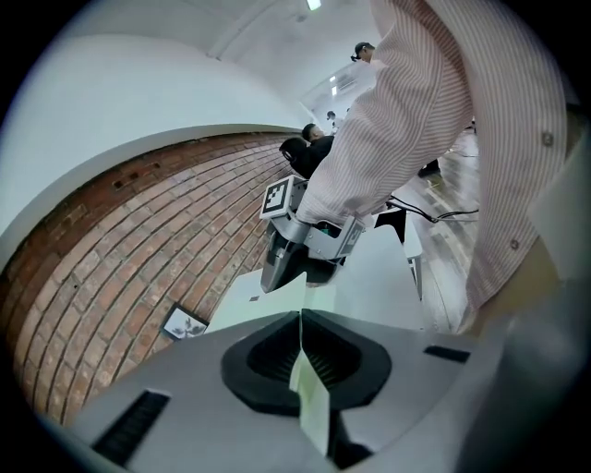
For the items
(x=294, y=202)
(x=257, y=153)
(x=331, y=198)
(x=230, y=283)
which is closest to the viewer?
(x=331, y=198)

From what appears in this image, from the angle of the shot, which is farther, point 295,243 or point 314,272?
point 314,272

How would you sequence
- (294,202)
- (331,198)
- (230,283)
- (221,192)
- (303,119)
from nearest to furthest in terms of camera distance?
(331,198) → (294,202) → (230,283) → (221,192) → (303,119)

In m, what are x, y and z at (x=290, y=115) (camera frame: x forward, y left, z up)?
(1.586, 0.108, 1.723)

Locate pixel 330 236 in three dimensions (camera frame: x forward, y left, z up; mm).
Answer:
(167, -39, 2)

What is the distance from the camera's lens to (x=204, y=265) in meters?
0.490

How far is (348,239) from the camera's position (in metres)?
0.163

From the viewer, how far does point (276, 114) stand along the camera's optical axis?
1.259 metres

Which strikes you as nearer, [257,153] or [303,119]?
[257,153]

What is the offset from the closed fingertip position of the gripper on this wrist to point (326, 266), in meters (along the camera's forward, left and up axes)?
(0.110, -0.038, 0.008)

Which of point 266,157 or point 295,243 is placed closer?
point 295,243

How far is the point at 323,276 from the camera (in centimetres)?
22.5

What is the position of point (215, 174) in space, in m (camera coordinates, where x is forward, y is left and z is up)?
(0.665, 0.455, 0.356)

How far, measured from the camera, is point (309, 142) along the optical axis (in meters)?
1.278

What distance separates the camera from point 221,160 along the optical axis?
2.363ft

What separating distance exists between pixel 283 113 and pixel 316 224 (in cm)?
200.5

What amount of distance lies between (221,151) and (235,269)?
0.734m

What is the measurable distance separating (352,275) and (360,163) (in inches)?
6.82

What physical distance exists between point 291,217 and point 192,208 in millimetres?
573

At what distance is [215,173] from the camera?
665 mm

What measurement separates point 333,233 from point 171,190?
67.8 cm

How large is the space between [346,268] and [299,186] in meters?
0.166

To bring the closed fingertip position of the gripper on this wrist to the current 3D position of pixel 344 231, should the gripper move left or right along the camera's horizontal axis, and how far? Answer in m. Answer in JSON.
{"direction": "right", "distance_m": 0.046}

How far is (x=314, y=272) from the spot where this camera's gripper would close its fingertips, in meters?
0.115

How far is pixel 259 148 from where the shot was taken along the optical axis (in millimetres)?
1087

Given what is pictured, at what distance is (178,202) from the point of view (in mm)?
473

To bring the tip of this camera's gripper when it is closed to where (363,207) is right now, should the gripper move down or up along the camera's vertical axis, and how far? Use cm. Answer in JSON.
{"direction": "up", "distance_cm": 9.4}
